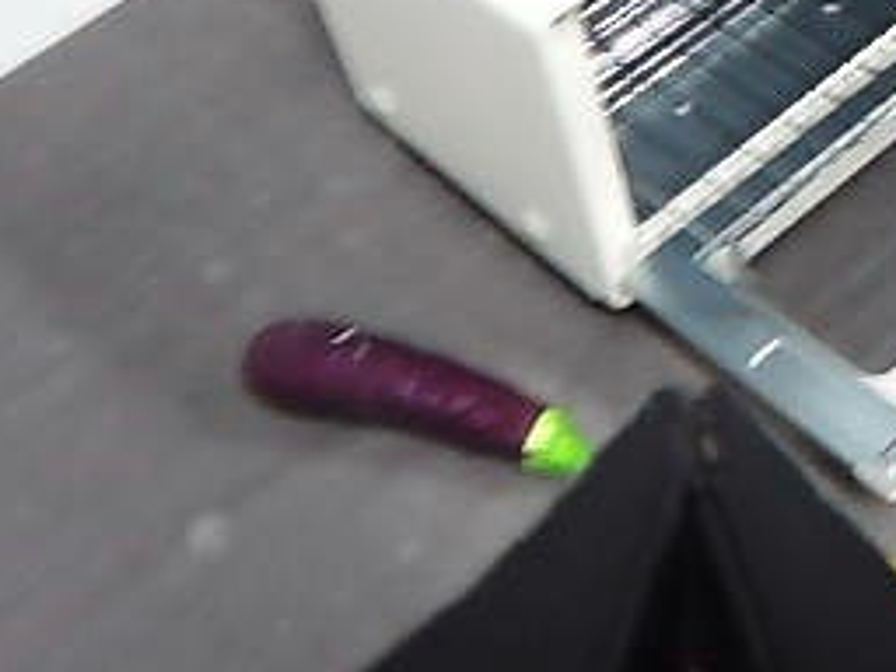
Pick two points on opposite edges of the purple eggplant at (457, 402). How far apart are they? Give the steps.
Real size: about 15.0 cm
Edge pixels: (249, 350), (575, 432)
Apparent size = sqrt((575 - 249)^2 + (432 - 350)^2) = 336 px
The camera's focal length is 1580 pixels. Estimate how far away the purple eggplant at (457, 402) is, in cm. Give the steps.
Depth = focal length * real size / apparent size = 1580 * 15.0 / 336 = 70.5 cm
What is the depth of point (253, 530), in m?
0.665
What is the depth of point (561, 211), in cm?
65.9
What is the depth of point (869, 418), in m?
0.610
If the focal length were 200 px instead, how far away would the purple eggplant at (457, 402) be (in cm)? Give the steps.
Depth = focal length * real size / apparent size = 200 * 15.0 / 336 = 8.9 cm
